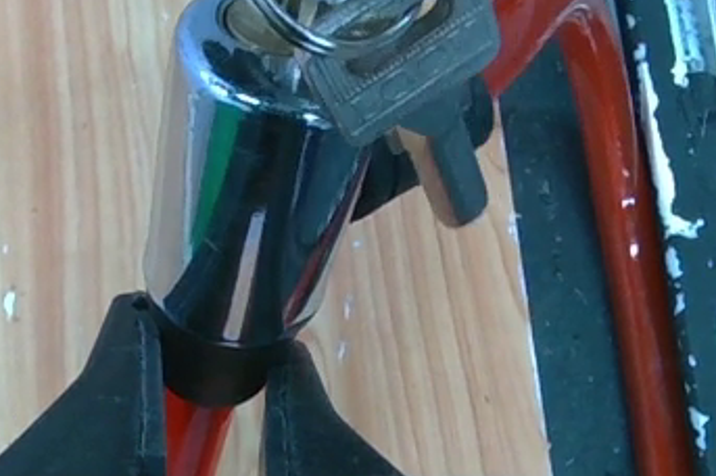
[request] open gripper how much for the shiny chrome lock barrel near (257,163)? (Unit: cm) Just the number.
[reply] 2.4
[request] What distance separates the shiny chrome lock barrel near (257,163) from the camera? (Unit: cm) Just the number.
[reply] 10.1
